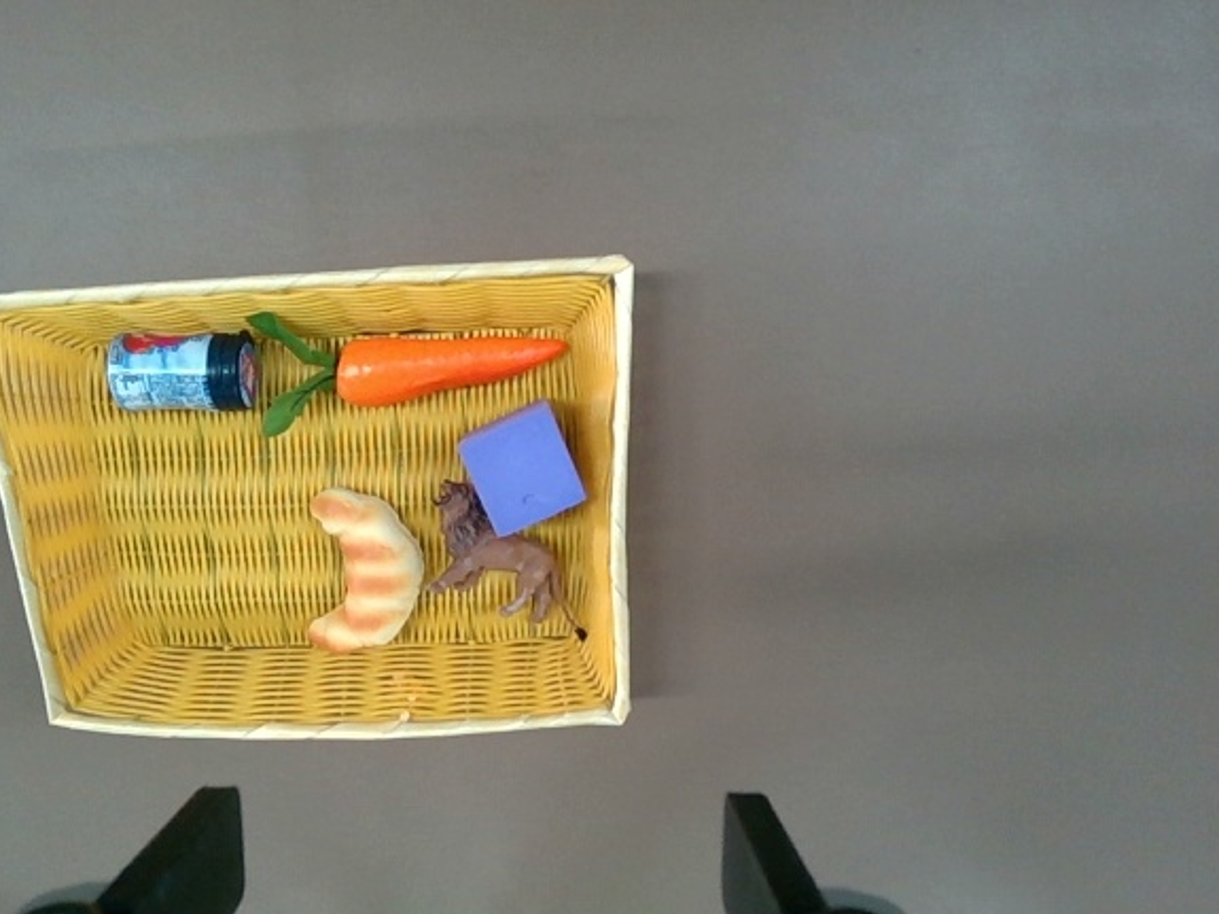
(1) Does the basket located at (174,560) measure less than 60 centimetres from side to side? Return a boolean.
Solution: true
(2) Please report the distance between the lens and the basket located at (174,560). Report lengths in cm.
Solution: about 57.4 centimetres
